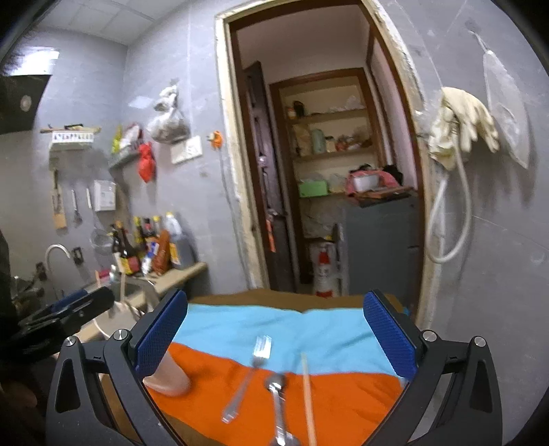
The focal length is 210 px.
Guess how far the point at <200, 179> is from the lens. Answer in millimetres. Answer in a sentence.
Its depth is about 825mm.
distance camera the point at <168, 337>
Answer in millimetres. Tell me briefly.
84mm or so.
Please compute the straight-line distance between the point at <252, 84> and the point at <398, 271>. Answer in millimetres. Tell me briefly.
Roughly 1595mm.
Find the distance between the point at <200, 85> and the camera. Answer in millimetres. Answer in a sentence.
The point at <200, 85> sits about 728mm away.
Of the point at <398, 271> and the point at <182, 139>, which is a longer way from the camera? Answer in a sentence.
I think the point at <398, 271>.
